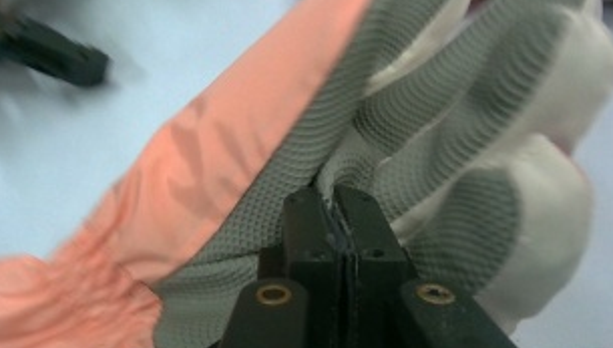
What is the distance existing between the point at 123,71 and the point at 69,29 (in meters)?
0.057

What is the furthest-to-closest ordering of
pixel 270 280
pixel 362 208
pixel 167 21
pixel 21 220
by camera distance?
pixel 167 21
pixel 21 220
pixel 362 208
pixel 270 280

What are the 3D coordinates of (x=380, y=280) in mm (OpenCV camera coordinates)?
(13, 19, 76)

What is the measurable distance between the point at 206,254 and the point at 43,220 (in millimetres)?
112

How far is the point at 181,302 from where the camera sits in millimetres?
117

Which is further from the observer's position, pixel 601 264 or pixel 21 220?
pixel 21 220

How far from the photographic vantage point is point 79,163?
197mm

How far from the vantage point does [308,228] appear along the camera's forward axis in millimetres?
89

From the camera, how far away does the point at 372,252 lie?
0.079 metres

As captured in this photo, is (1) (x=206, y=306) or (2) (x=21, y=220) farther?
(2) (x=21, y=220)

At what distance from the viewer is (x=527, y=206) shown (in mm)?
80

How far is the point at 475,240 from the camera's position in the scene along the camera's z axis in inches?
3.44

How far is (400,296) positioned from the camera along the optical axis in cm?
7.1

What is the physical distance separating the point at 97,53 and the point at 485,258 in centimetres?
21.3

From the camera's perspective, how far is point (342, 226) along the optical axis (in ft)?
0.304

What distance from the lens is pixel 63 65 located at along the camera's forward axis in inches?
8.70

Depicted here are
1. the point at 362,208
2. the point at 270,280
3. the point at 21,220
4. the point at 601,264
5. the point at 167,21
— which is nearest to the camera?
the point at 270,280

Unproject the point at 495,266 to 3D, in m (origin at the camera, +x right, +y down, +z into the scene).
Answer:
(0.036, 0.018, 0.083)

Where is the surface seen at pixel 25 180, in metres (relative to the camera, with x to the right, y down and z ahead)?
(-0.133, 0.003, 0.199)

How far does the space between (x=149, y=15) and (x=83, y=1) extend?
5.1 centimetres

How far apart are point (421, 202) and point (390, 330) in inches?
1.51

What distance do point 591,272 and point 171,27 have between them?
21.1cm
